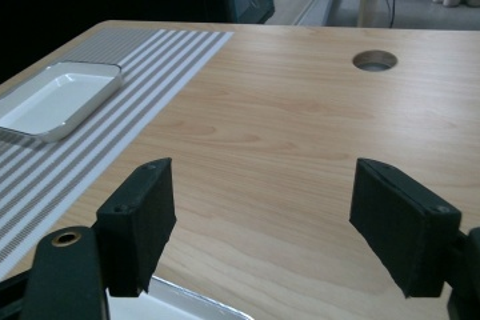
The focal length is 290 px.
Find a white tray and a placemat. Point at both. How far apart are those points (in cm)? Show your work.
White tray: pixel (46, 107), depth ≈ 39.9 cm
Placemat: pixel (24, 176), depth ≈ 30.6 cm
Offset across the image ≈ 9.9 cm
Depth offset = 39.9 - 30.6 = 9.3 cm
Distance = √(offset across the image² + depth offset²) = √(9.9² + 9.3²) = 13.6 cm
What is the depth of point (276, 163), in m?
0.261
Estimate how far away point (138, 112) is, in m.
0.352
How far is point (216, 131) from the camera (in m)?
0.304
